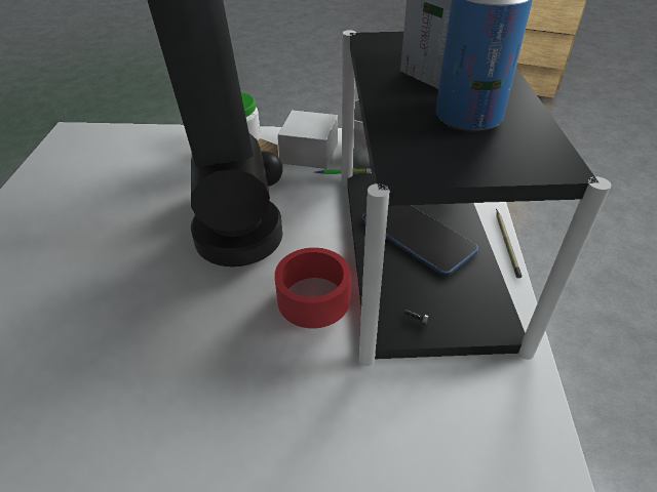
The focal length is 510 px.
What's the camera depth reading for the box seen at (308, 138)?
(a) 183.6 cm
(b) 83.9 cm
b
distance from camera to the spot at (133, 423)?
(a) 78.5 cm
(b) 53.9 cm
b
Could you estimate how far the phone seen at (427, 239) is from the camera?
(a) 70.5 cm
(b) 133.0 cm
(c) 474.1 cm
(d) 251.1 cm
a
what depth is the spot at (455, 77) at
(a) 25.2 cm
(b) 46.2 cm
b
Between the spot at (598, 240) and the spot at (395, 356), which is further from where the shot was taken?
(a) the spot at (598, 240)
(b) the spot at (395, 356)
a
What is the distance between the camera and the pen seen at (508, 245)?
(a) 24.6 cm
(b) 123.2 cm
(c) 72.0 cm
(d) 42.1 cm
c
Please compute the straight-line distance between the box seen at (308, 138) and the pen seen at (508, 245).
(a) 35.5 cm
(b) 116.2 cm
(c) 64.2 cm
a
